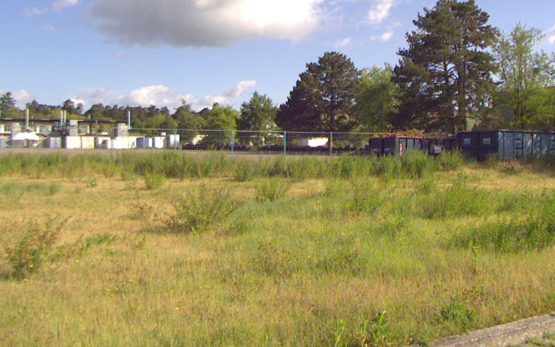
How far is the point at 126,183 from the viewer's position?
15320 mm

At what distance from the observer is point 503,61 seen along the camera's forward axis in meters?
61.0

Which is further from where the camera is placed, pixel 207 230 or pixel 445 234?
pixel 207 230

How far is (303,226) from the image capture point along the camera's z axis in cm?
858

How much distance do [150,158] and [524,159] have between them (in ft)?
51.9

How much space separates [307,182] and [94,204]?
6937 mm

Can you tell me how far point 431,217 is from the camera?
9.37 metres

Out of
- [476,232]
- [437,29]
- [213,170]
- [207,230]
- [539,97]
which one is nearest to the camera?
[476,232]

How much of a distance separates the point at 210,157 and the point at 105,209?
8292mm

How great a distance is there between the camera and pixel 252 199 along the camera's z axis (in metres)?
11.5

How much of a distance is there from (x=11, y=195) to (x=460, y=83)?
191 ft

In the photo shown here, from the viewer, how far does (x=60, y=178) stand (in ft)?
58.8

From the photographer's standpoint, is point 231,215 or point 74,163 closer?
point 231,215

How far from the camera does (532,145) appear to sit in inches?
1028

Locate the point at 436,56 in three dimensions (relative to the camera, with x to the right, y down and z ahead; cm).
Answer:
(1890, -1339, 6443)

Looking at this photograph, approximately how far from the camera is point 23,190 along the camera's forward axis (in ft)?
47.2

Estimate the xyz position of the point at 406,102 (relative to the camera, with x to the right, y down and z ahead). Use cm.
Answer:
(1524, -803, 6424)

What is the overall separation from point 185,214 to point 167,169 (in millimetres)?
10929

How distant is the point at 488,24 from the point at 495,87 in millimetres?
15098

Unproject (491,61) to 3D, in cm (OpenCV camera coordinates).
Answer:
(2365, -1190, 5972)

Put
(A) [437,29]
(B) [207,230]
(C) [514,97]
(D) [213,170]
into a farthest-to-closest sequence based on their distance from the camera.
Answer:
(A) [437,29], (C) [514,97], (D) [213,170], (B) [207,230]

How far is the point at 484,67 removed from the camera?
68.5m

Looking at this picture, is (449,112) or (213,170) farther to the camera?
(449,112)
